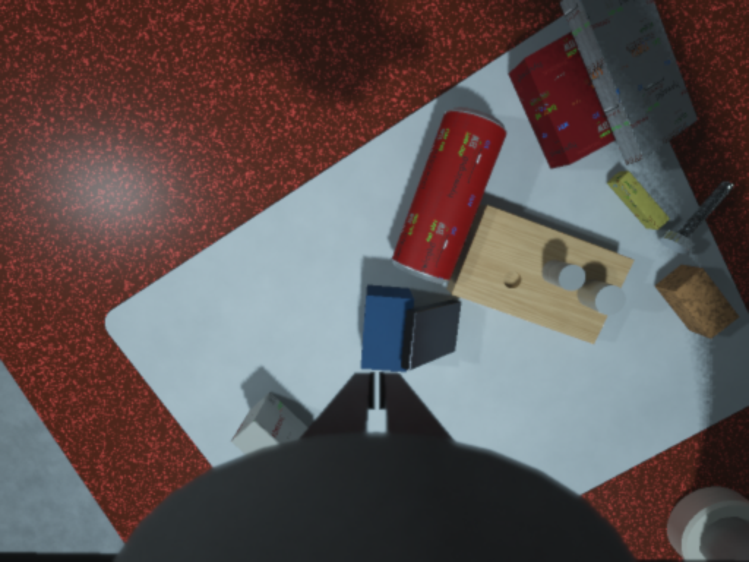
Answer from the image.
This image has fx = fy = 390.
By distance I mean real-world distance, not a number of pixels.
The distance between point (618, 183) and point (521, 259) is 11 centimeters.
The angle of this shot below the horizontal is 80°.
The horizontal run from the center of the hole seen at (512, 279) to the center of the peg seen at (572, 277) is 4 centimeters.
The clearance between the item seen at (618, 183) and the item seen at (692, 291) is 5 centimeters.
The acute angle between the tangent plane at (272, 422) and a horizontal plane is 90°.
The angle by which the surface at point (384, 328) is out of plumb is 90°.
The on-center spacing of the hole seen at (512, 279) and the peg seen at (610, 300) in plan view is 7 centimeters.
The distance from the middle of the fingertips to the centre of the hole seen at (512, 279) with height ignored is 12 centimeters.
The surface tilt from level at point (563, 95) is 0°.
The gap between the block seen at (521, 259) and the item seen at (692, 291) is 4 centimeters.
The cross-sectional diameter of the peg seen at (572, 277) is 2 centimeters.
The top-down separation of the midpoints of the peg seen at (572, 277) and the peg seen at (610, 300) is 4 centimeters.
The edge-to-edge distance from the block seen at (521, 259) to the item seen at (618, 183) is 3 centimeters.
